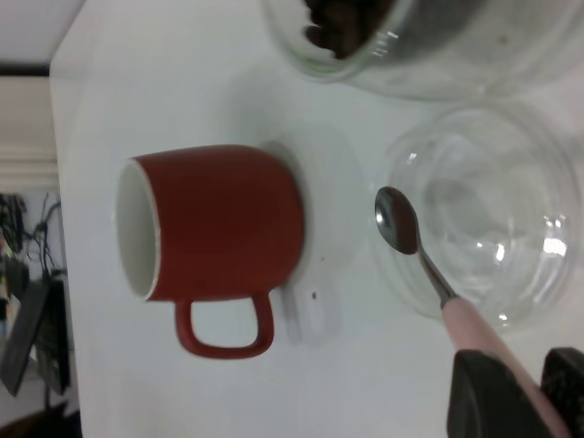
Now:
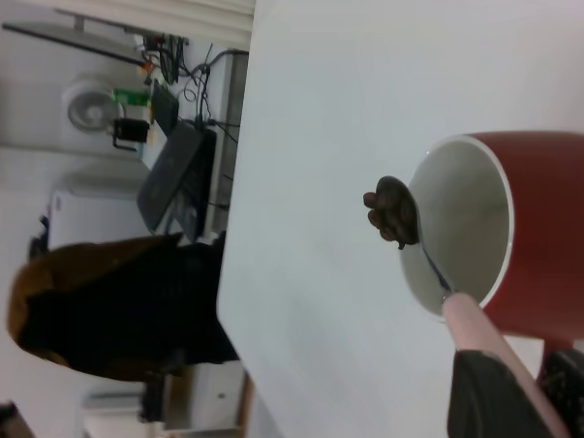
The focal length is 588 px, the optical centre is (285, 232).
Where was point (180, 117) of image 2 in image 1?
[31, 280]
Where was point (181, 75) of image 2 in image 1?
[24, 240]
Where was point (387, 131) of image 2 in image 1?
hidden
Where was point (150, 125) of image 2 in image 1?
[8, 300]
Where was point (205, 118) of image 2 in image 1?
[50, 271]
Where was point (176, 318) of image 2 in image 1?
out of view
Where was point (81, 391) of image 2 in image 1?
out of view
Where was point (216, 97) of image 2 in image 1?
[56, 247]
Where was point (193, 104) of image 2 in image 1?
[38, 262]
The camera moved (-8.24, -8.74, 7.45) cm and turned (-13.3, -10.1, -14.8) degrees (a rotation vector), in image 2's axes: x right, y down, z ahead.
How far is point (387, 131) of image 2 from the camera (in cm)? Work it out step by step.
In image 1: hidden, so can't triangulate
Depth by eye ≈ 47.1 cm
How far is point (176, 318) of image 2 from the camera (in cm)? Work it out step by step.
In image 1: out of view, so can't triangulate
Depth by eye ≈ 202.4 cm
